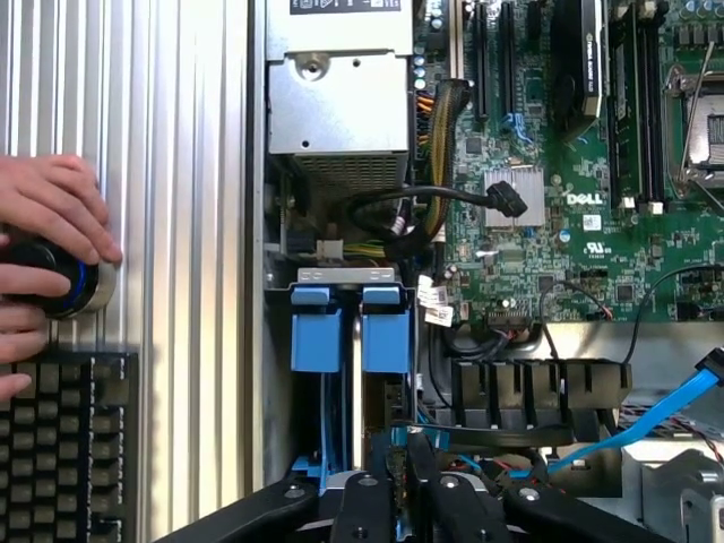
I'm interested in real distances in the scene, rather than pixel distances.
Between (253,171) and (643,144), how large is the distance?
30.2 cm

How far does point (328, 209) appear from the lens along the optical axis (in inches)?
12.17

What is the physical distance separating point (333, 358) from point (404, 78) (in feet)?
0.427

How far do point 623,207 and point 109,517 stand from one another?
448 millimetres

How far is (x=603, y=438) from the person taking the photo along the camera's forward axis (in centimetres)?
24.9

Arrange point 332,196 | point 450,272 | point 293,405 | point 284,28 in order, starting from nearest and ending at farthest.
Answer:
point 284,28 → point 293,405 → point 332,196 → point 450,272

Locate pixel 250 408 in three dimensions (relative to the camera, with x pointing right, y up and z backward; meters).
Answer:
(-0.047, -0.057, -0.190)

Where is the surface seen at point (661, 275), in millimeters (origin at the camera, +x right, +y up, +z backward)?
(226, 1, -332)

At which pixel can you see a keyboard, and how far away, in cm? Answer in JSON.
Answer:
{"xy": [62, 448], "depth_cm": 32.9}

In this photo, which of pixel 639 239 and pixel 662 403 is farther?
pixel 639 239

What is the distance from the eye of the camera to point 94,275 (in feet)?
1.156

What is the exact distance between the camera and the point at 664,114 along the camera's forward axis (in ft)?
1.101

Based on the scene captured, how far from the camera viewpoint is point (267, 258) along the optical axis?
0.207m

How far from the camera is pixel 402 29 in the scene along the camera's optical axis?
198 millimetres

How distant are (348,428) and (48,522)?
0.912 feet

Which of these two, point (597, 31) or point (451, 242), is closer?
point (597, 31)

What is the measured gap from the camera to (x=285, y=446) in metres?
0.245

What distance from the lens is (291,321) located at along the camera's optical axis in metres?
0.226
